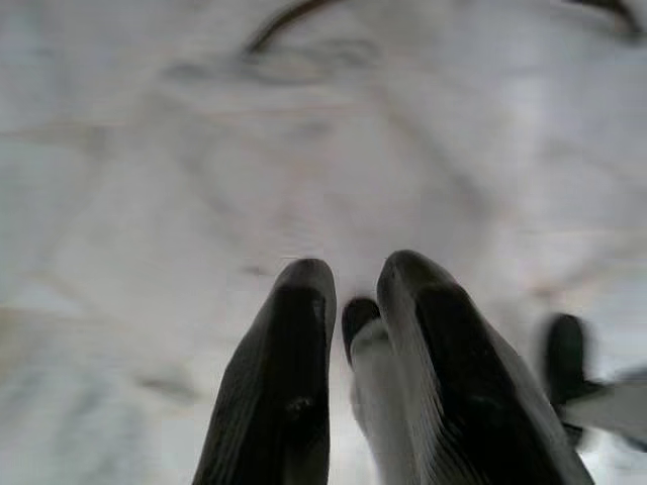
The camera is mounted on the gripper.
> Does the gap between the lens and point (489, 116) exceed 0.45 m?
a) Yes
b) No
a
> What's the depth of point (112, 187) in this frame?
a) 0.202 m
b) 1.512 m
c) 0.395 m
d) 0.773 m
d
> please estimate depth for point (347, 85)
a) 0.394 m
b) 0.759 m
b
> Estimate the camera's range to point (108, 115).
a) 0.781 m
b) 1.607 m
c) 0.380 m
a
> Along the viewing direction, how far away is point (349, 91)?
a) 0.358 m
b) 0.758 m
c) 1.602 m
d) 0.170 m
b
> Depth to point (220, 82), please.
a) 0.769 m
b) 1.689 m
a
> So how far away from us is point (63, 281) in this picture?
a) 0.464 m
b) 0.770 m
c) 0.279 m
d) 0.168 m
b
